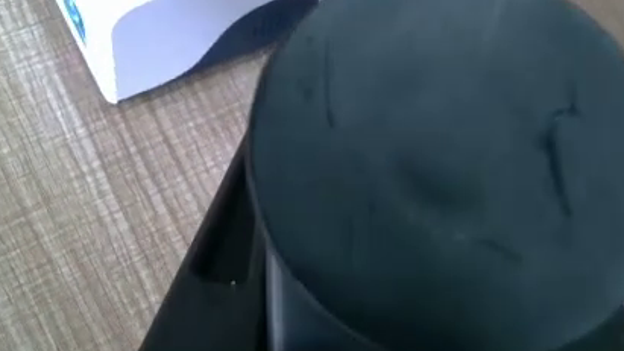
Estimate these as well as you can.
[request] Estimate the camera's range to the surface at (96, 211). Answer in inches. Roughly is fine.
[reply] The camera is 6 inches from the surface at (96, 211).
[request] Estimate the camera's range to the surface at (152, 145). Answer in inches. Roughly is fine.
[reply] The camera is 7 inches from the surface at (152, 145).
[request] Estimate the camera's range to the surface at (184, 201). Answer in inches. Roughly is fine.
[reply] The camera is 6 inches from the surface at (184, 201).
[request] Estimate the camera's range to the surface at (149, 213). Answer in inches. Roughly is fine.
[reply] The camera is 6 inches from the surface at (149, 213).
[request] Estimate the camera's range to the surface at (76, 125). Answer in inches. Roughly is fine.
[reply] The camera is 6 inches from the surface at (76, 125).
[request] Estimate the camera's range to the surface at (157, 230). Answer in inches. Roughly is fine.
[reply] The camera is 6 inches from the surface at (157, 230).
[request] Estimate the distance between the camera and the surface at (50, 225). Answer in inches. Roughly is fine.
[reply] It's roughly 6 inches from the lens.
